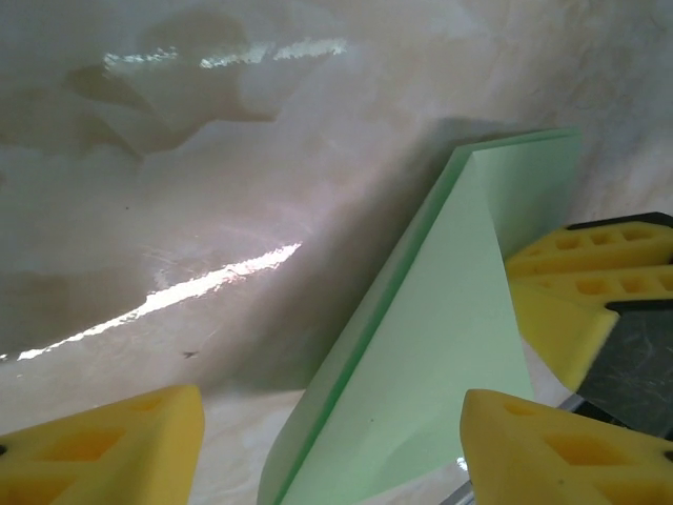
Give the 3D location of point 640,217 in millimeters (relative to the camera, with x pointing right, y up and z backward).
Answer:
(119, 15, -156)

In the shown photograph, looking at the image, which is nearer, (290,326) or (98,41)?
(98,41)

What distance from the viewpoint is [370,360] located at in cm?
12.4

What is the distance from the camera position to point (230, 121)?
10.4 cm

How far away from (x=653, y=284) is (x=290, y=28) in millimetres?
124

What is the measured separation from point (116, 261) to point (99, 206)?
0.01 meters

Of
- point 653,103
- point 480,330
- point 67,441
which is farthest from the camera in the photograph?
point 653,103

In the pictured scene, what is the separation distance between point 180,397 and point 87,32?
7.5 centimetres

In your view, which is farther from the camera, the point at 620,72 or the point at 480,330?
the point at 620,72

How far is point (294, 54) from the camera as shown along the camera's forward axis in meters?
0.11

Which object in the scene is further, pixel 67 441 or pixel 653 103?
pixel 653 103

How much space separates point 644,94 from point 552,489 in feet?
0.78

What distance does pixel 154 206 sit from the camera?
4.00 inches

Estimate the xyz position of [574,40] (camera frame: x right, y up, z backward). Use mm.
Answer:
(100, 88, -166)

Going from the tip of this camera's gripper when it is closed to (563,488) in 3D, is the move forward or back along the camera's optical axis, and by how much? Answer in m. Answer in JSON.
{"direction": "back", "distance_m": 0.038}

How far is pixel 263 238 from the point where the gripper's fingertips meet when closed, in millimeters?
53

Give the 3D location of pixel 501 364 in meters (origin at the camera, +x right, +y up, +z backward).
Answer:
(0.062, -0.039, -0.150)

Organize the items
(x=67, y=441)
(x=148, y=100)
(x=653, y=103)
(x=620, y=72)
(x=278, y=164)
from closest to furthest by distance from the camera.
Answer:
(x=67, y=441) < (x=148, y=100) < (x=278, y=164) < (x=620, y=72) < (x=653, y=103)

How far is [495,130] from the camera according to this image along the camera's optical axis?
16.1cm

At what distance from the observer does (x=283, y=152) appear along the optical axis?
0.12m

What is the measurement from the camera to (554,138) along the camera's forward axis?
0.18m

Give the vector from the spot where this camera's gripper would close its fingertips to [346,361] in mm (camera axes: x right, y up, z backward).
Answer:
(4, 3, -29)

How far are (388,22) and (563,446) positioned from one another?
112 millimetres

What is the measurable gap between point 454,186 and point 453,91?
0.04 meters

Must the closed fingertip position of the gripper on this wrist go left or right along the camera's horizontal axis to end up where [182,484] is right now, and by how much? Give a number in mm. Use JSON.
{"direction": "left", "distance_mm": 31}

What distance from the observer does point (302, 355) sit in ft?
0.50

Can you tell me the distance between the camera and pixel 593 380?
0.13m
